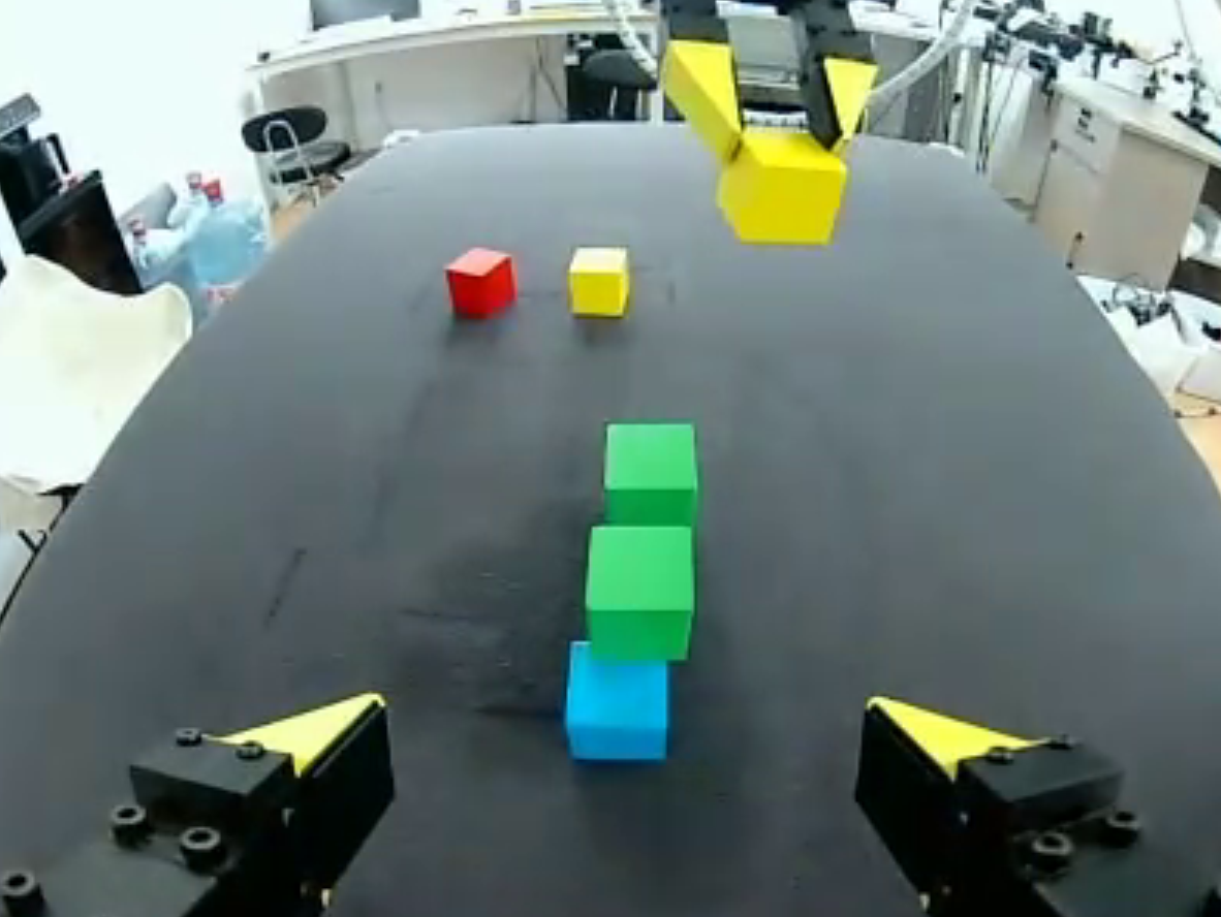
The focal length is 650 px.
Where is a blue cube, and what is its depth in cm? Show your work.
Position in the image: (615, 701)
Edge pixels: (568, 701), (667, 701)
Apparent size = 667 − 568 = 99 px
Physical size ≈ 3.0 cm
Depth = focal length × physical size / apparent size = 650 × 3.0 / 99 = 19.7 cm
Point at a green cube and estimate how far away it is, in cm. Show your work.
Position in the image: (643, 565)
Edge pixels: (639, 528), (639, 661)
Apparent size = 661 − 528 = 133 px
Physical size ≈ 4.1 cm
Depth = focal length × physical size / apparent size = 650 × 4.1 / 133 = 20.0 cm
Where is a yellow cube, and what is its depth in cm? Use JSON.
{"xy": [602, 283], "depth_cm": 37.3}
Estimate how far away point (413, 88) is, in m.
2.75
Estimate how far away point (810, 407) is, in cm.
32.5
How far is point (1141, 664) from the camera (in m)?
0.21
